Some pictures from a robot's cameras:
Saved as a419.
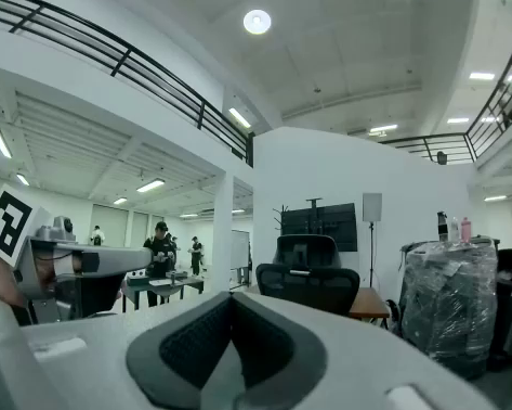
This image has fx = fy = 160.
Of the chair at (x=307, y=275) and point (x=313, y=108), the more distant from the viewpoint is point (x=313, y=108).
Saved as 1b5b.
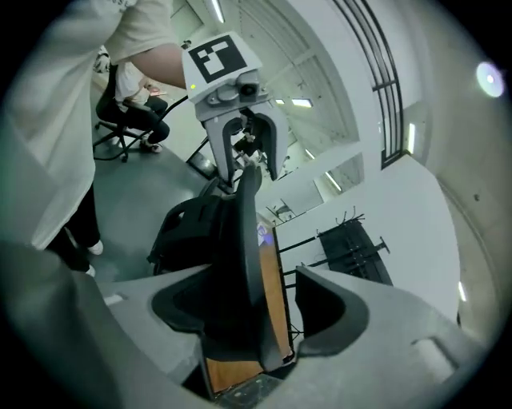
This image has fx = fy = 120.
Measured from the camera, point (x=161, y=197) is 3.4 feet away.
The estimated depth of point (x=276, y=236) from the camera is 8.9 feet.
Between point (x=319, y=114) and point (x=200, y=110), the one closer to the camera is point (x=200, y=110).
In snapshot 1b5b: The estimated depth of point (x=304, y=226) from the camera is 7.8 feet.
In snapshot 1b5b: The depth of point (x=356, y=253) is 4.1 feet.
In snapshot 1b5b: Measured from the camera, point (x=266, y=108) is 0.5 feet away.
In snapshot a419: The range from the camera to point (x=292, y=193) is 9.9 feet.
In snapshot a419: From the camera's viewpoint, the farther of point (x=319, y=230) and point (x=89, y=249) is point (x=319, y=230).
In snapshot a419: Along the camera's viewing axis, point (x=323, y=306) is 2.2 feet out.
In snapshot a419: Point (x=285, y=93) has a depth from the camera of 16.8 feet.
